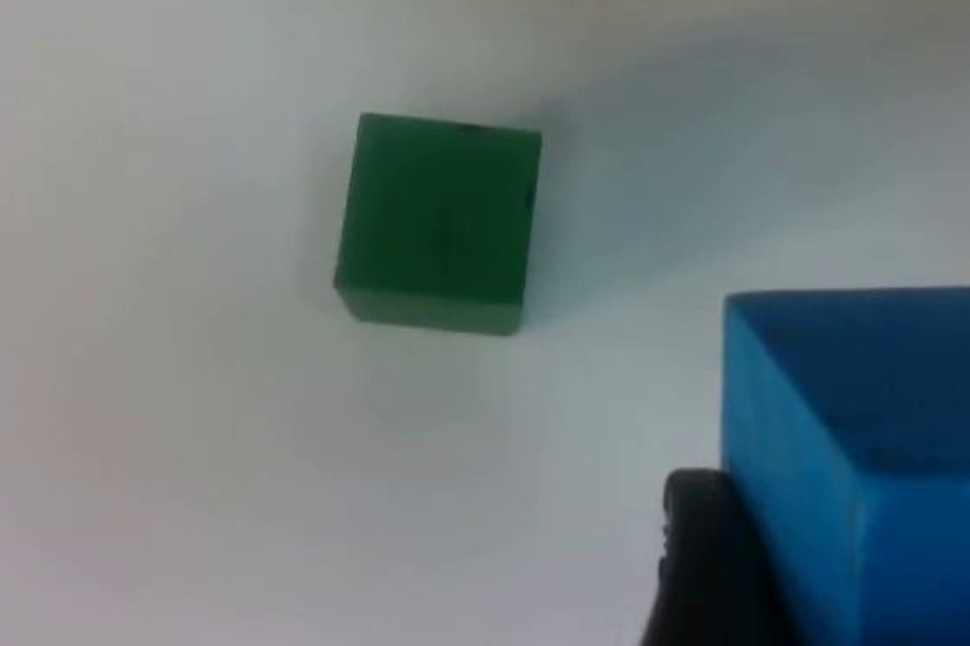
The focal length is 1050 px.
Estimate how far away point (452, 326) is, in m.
0.312
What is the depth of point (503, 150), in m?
0.285
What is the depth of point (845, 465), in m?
0.078
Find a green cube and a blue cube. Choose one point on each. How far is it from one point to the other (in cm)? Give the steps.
Green cube: at (440, 224), depth ≈ 27.8 cm
Blue cube: at (919, 457), depth ≈ 7.6 cm
Difference across the image ≈ 5.9 cm
Depth difference = 27.8 - 7.6 = 20.2 cm
Straight-line distance = √(difference across the image² + depth difference²) = √(5.9² + 20.2²) = 21.0 cm
